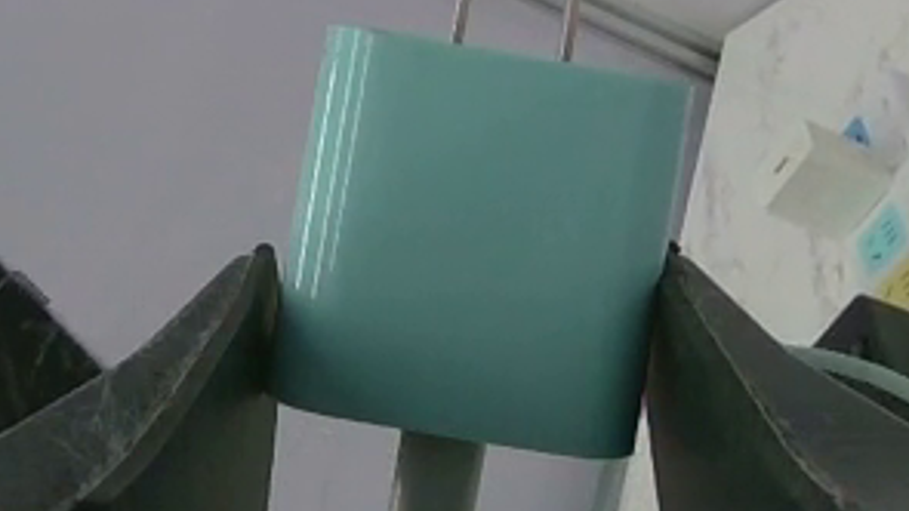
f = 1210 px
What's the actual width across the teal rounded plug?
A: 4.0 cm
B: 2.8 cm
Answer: A
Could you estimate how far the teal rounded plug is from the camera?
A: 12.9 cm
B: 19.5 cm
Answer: A
